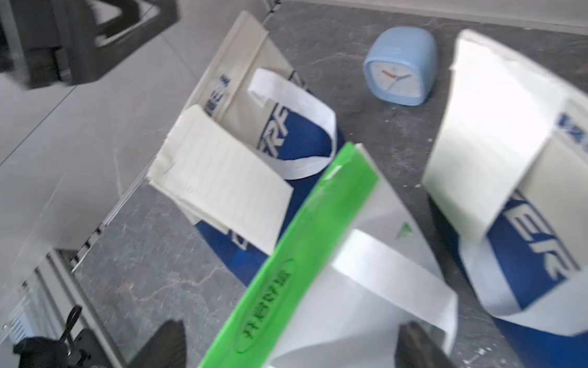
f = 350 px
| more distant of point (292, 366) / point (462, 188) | Point (462, 188). |
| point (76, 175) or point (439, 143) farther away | Point (76, 175). |
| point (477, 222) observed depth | 25.7 cm. |
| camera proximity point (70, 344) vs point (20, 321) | Point (70, 344). |
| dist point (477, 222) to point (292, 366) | 15.7 cm. |
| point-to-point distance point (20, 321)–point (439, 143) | 75.8 cm. |
